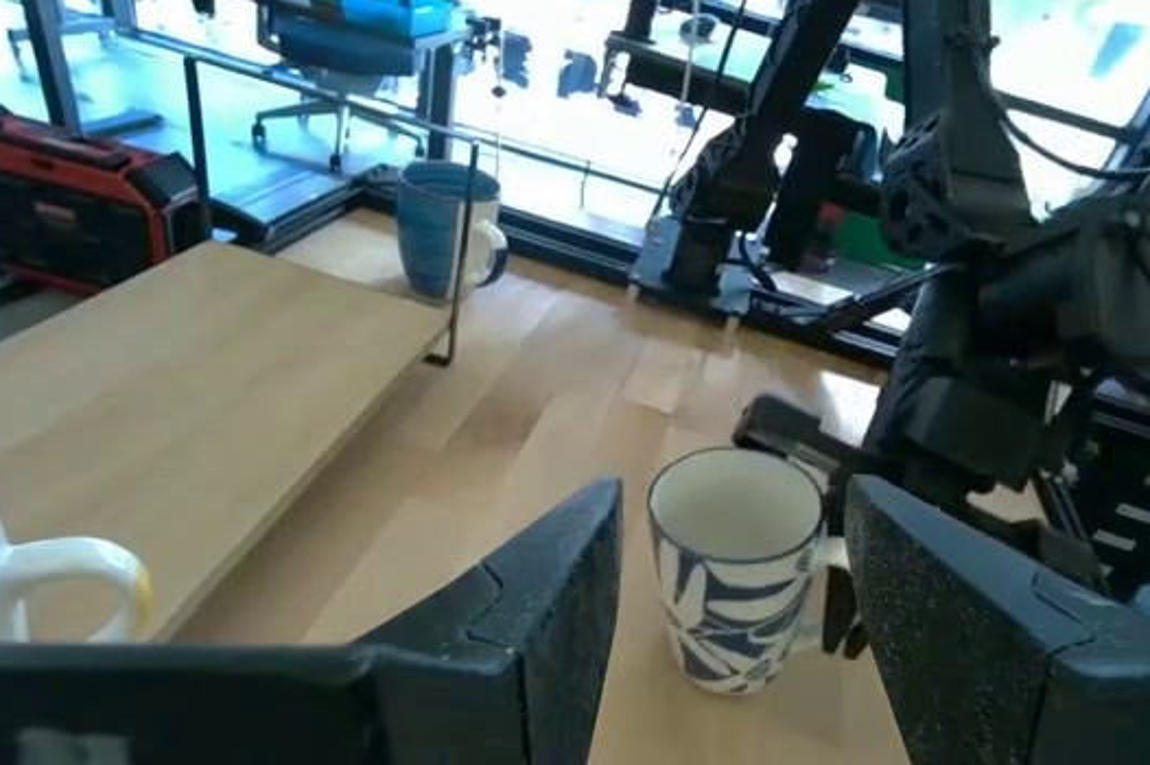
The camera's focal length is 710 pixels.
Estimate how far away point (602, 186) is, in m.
3.144
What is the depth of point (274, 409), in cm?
41.1
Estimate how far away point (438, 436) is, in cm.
49.5
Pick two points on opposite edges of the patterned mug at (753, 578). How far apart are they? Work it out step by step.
Physical size ≈ 12.3 cm
Opposite edges: (733, 450), (770, 680)
Apparent size = √((770 - 733)² + (680 - 450)²) = 233 px
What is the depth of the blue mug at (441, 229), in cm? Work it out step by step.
Physical size ≈ 8.4 cm
Opposite edges: (399, 233), (495, 224)
Apparent size = √((495 - 399)² + (233 - 224)²) = 96 px
Depth = focal length · physical size / apparent size = 710 · 8.4 / 96 = 62.1 cm
